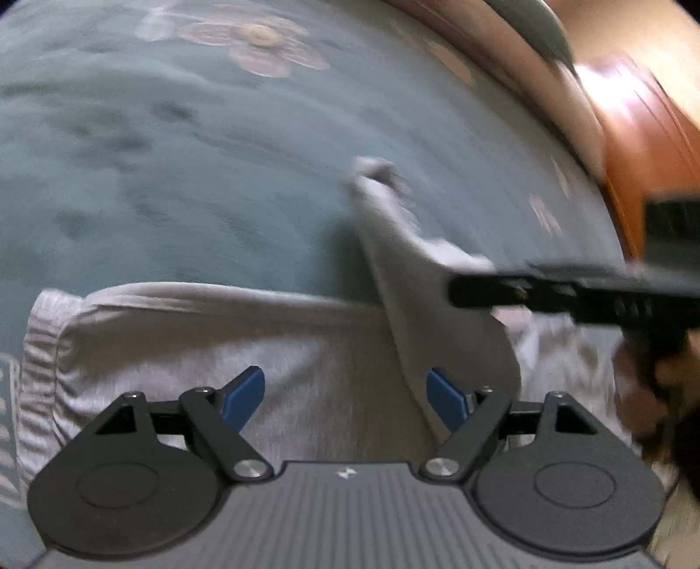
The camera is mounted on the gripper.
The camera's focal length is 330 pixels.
1. How far is the teal flowered bedspread at (174, 153) from where the picture was taken? Write "not visible" for anything that's not in the picture.
202mm from the camera.
2. Which one's nearer, pixel (326, 168) or pixel (400, 30)?
Pixel (326, 168) is closer.
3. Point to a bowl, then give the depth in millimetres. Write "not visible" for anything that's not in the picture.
not visible
4. Taking pixel (411, 338) as the reference, how far behind it is pixel (335, 167) in depth?
Pixel (335, 167) sits 60mm further back.
